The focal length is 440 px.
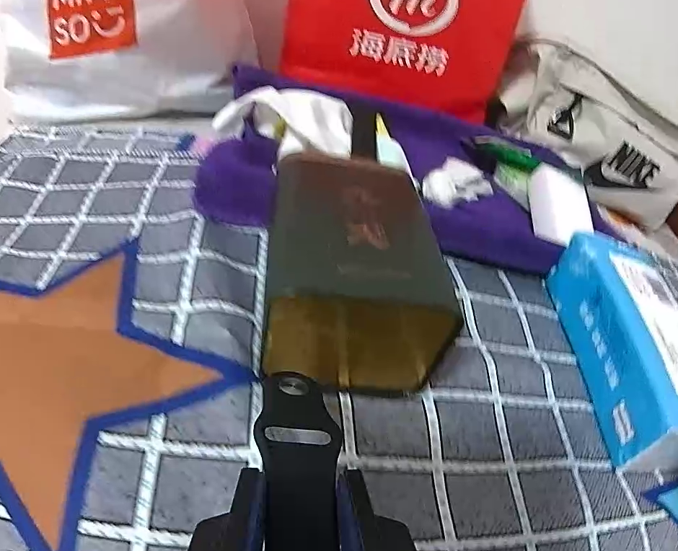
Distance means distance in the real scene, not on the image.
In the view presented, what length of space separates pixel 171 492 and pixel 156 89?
1.102 ft

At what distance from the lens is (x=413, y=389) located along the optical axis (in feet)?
0.681

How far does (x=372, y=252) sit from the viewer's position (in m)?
0.185

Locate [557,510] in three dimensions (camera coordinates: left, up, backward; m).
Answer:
(-0.113, -0.109, -0.179)

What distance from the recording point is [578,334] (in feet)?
0.878

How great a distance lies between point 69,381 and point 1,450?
4.6cm

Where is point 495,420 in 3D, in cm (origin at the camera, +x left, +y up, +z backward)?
(-8.3, -7.2, -21.2)

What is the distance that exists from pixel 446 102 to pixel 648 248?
0.307m

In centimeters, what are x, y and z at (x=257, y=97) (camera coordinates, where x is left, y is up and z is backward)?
(5.3, 12.7, -28.9)

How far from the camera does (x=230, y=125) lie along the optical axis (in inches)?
12.11

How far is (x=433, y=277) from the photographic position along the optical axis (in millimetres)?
185

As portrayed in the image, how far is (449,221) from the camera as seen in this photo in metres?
0.284

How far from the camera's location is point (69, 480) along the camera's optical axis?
0.451 feet

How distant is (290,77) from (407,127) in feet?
0.421

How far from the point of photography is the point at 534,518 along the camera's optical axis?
0.568 ft

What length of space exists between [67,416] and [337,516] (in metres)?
0.130

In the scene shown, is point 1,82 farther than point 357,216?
Yes

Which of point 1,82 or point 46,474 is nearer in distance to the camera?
point 46,474

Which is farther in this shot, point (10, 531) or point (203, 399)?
point (203, 399)

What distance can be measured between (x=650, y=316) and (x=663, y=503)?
11.6cm

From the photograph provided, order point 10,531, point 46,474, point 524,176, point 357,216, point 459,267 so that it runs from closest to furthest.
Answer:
point 10,531
point 46,474
point 357,216
point 459,267
point 524,176

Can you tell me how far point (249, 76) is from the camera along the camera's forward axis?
1.240 ft

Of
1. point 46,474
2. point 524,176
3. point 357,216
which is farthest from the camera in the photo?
point 524,176
